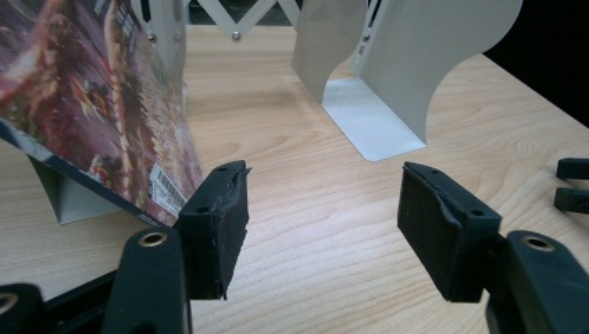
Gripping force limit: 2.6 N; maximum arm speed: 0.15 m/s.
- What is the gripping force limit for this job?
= The gripping force limit is 2.6 N.
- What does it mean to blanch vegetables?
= Boil briefly, then cool in ice water
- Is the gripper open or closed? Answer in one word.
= Open
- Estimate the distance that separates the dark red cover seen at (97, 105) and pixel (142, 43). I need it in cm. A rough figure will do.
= 12
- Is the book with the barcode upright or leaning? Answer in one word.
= Leaning
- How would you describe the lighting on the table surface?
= Soft and fairly even
